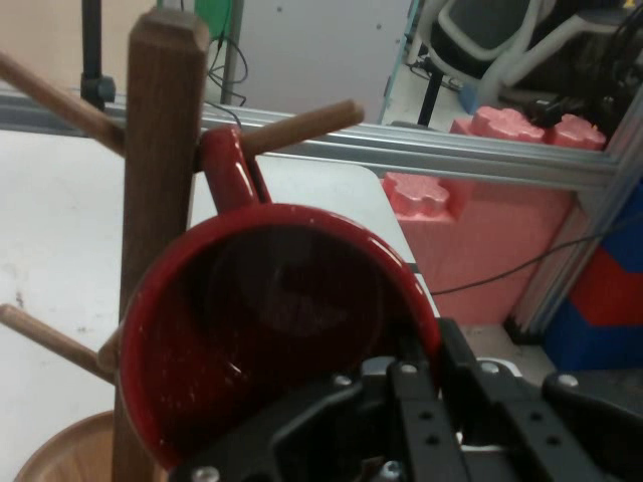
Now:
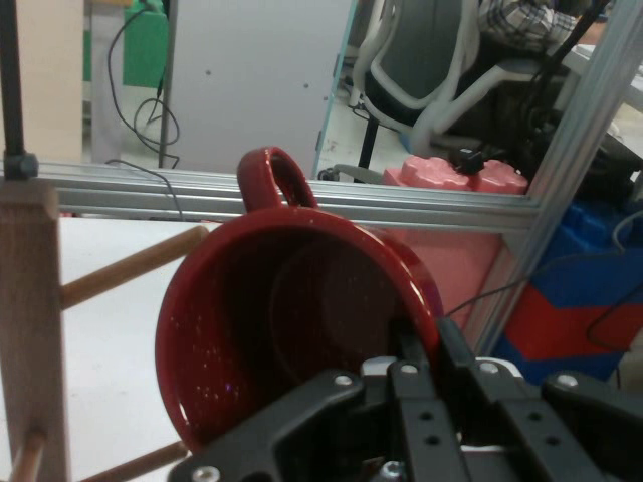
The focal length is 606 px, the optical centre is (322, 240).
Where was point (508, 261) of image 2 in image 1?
[579, 221]
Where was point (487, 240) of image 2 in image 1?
[559, 197]
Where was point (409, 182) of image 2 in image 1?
[481, 133]
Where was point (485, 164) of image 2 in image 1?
[562, 117]
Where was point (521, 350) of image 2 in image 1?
[586, 316]
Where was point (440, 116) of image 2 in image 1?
[512, 68]
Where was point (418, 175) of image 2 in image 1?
[491, 125]
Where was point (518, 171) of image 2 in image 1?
[595, 127]
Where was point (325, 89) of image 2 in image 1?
[397, 32]
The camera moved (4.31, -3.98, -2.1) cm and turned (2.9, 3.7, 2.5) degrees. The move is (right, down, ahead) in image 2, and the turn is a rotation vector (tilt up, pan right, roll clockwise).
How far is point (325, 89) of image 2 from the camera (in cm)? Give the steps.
Same point in image 1: (397, 32)
Lens distortion: small
Without the rotation = (397, 32) rotated by (-2.9, -3.7, -2.5) degrees = (348, 65)
Parallax in y = 65 - 89 = -24 px
Pixels from centre = 65 - 240 = -175 px
Depth = (focal length × move down - pixels from centre × move ahead) / parallax = (606 × (-3.98) - (-175) × (-2.1)) / (-24) = (-2411.88 - 367.5) / (-24) = -2779.38 / (-24) = 115.8 cm
